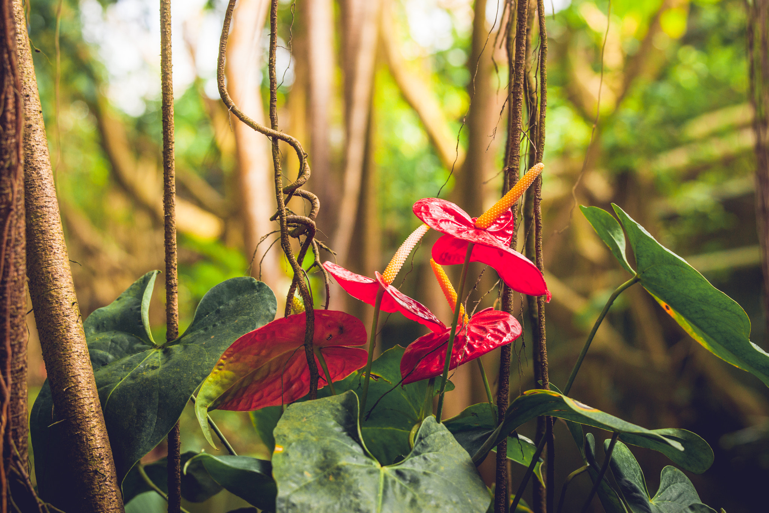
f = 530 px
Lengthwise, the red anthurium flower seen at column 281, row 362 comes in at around 13.6 centimetres.
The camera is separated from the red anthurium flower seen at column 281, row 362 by 39.7 centimetres.
